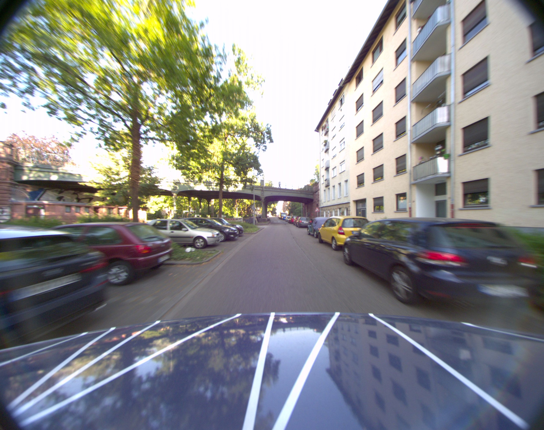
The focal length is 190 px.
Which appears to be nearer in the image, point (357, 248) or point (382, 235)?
point (382, 235)

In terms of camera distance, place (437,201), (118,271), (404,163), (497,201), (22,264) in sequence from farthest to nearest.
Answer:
1. (404,163)
2. (437,201)
3. (497,201)
4. (118,271)
5. (22,264)

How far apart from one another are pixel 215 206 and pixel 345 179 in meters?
31.4

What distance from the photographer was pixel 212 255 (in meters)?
7.70

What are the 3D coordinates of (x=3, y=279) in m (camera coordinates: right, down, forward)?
(-2.67, 0.61, 1.89)

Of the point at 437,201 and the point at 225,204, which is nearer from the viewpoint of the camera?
the point at 437,201

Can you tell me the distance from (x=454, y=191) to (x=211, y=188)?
83.8ft

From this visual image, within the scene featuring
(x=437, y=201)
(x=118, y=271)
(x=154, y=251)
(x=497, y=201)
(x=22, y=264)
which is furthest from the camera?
(x=437, y=201)

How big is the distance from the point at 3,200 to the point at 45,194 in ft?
11.8

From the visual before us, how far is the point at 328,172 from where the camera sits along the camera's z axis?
31376mm

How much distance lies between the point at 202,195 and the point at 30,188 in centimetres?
1858

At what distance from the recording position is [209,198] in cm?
3746

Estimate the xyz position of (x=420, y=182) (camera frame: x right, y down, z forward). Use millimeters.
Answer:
(9082, -2117, 11745)

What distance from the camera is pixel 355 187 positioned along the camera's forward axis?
836 inches

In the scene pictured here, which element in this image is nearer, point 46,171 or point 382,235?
point 382,235

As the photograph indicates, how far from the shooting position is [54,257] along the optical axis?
94.5 inches

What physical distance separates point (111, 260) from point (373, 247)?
5.65m

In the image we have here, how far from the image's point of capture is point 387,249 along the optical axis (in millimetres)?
3773

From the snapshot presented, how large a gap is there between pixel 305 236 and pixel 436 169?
9.12 meters

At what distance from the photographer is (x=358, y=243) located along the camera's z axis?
4.97 m

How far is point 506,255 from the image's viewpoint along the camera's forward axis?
2650 mm

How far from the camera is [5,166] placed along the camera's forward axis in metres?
16.1

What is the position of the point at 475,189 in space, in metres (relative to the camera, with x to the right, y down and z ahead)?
(9.60, -1.33, 9.05)
